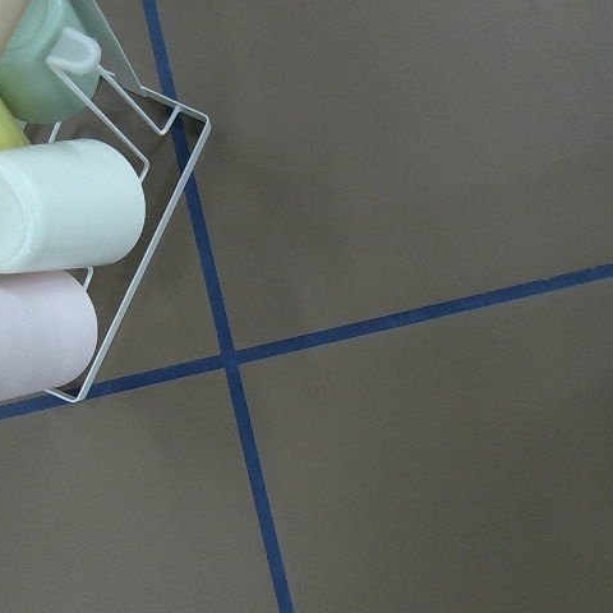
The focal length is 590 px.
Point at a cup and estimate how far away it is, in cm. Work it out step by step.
Position in the image: (58, 204)
Edges: (39, 146), (51, 269)
Apparent size = sqrt((51 - 39)^2 + (269 - 146)^2) = 124 px
Actual size ≈ 6.2 cm
Depth = focal length * actual size / apparent size = 590 * 6.2 / 124 = 29.5 cm
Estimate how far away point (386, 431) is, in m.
0.42
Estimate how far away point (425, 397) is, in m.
0.42
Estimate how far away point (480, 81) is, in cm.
43.7
